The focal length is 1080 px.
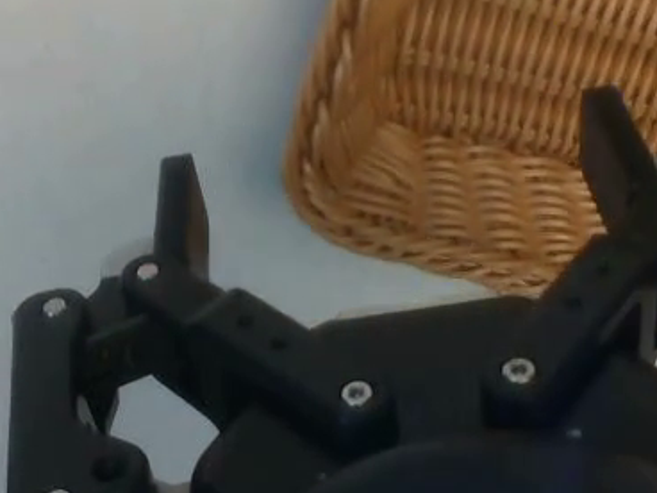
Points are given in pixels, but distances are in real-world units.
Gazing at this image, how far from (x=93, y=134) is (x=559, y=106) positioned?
177 millimetres

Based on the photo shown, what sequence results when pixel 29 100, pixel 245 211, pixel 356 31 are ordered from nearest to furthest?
pixel 356 31 < pixel 29 100 < pixel 245 211

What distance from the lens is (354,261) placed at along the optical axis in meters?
0.46

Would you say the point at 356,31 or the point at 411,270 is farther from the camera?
the point at 411,270

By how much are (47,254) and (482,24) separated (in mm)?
203

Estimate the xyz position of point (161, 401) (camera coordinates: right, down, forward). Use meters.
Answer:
(-0.078, 0.072, 0.503)

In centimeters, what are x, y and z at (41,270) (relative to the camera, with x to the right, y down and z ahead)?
(-12.3, 1.0, 46.0)

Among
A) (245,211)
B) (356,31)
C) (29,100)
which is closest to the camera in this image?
(356,31)

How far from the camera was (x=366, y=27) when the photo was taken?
0.34m

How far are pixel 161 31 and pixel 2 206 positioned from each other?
104 millimetres

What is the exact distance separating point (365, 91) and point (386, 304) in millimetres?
123

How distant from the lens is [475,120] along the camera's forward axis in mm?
408

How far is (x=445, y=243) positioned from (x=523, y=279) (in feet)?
0.10

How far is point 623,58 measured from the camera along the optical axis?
39.4cm

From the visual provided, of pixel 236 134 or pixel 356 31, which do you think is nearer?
pixel 356 31

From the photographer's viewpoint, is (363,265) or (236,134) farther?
(363,265)

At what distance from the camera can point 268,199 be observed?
442 millimetres

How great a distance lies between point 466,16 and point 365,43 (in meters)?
0.06

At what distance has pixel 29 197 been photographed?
440mm

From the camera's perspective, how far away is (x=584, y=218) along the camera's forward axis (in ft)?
1.34

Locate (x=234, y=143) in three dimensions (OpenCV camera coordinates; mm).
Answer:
(-37, -40, 428)

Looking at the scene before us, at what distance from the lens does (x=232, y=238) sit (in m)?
0.45

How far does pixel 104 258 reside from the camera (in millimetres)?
457
